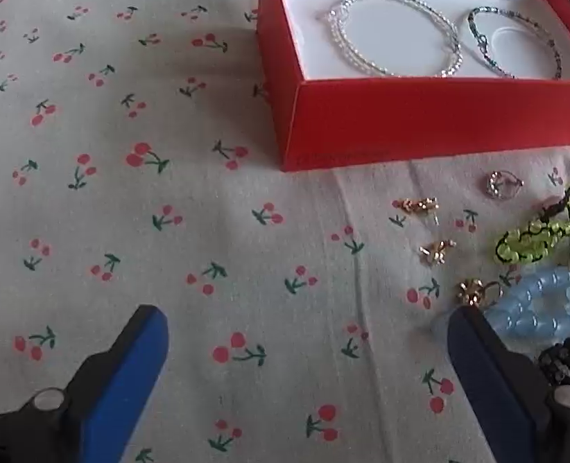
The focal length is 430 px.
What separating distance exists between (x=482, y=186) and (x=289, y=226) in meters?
0.097

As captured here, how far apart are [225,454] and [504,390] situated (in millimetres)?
101

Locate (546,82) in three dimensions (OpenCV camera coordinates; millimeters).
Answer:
(109, -61, 146)

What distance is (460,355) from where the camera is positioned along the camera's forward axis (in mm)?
99

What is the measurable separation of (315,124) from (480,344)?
0.098 meters

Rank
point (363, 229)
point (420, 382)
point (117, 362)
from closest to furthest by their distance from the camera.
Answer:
point (117, 362) < point (420, 382) < point (363, 229)

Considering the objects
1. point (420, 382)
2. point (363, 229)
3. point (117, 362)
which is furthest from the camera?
point (363, 229)

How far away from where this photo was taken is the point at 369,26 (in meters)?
0.175

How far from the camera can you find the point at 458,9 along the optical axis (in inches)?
7.42

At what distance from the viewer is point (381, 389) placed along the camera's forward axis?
0.485 ft

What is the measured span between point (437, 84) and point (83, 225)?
0.147 m

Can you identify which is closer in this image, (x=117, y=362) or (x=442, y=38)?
(x=117, y=362)

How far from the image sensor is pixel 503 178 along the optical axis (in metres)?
0.191

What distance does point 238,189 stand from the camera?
17.2 cm

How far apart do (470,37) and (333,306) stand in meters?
0.146

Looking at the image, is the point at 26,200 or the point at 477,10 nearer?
the point at 26,200

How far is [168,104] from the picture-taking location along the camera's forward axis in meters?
0.183

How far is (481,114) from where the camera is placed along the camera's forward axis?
0.163 metres

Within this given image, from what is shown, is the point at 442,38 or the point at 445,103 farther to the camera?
the point at 442,38

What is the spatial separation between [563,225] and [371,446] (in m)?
0.135

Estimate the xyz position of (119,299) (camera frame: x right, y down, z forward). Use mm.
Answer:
(-62, 26, 151)

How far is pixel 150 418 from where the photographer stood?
0.454 ft

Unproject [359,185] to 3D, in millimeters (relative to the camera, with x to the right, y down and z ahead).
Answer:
(32, -20, 183)
